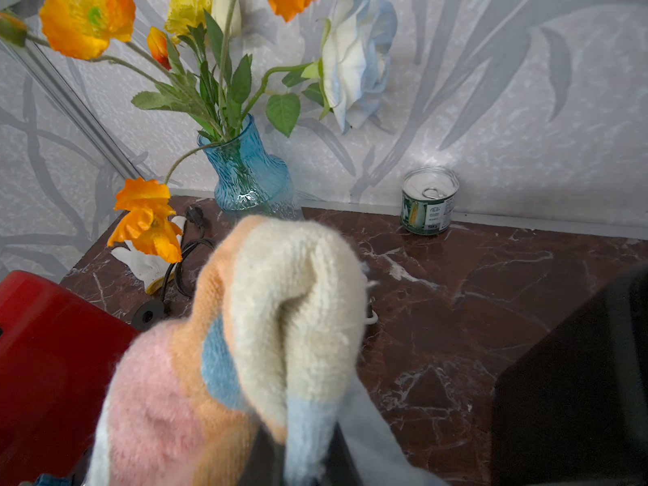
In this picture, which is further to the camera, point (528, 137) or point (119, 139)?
point (119, 139)

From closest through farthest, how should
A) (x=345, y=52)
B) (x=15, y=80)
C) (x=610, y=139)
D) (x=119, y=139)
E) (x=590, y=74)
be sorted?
(x=345, y=52)
(x=590, y=74)
(x=610, y=139)
(x=15, y=80)
(x=119, y=139)

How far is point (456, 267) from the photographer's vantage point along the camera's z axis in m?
0.40

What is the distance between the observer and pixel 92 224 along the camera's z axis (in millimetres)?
625

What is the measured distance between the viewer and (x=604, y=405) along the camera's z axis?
0.488ft

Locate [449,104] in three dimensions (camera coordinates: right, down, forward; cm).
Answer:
(15.6, -16.4, 36.7)

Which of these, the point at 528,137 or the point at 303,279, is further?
the point at 528,137

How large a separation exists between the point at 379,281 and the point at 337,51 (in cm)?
27.8

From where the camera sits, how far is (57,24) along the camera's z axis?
140 millimetres

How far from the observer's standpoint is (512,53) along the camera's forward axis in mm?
313

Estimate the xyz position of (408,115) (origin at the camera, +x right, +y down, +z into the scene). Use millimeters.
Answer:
(113, -163, 390)

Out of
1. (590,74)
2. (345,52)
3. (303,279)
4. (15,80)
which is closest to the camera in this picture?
(303,279)

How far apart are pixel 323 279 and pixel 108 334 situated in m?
0.38

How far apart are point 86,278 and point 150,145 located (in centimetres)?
30.7

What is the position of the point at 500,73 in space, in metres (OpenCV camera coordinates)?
(0.195, -0.177, 0.330)

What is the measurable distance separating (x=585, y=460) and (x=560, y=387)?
0.143ft

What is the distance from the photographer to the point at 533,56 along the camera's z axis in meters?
0.31

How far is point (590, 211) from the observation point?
414 millimetres

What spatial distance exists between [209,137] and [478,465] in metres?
0.46

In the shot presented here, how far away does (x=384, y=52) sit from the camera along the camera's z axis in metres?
0.23

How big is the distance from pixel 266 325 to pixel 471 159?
1.408 feet

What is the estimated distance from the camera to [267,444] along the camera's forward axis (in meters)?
0.07

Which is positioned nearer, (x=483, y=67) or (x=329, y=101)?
(x=329, y=101)
